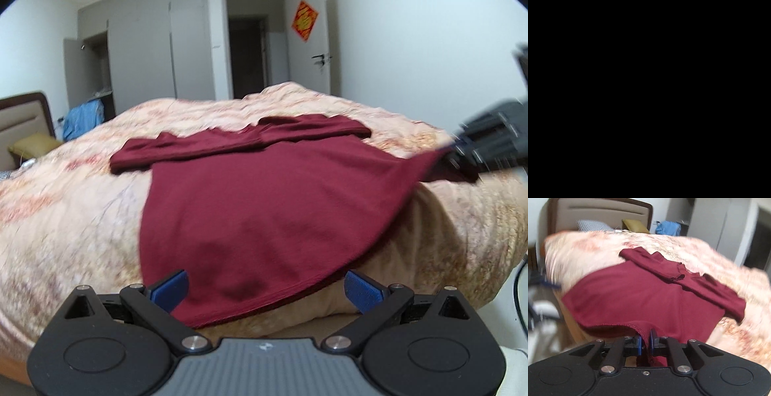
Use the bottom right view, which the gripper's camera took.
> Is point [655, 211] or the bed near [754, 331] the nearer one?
The bed near [754, 331] is the nearer one.
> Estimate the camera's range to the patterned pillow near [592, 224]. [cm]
120.5 cm or so.
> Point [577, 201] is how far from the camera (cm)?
Its depth is about 112.6 cm.
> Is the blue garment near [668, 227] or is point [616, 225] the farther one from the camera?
The blue garment near [668, 227], by depth.
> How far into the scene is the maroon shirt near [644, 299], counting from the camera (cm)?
The camera is 31.6 cm from the maroon shirt near [644, 299].
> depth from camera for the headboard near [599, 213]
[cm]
Estimated at 144.6 cm.
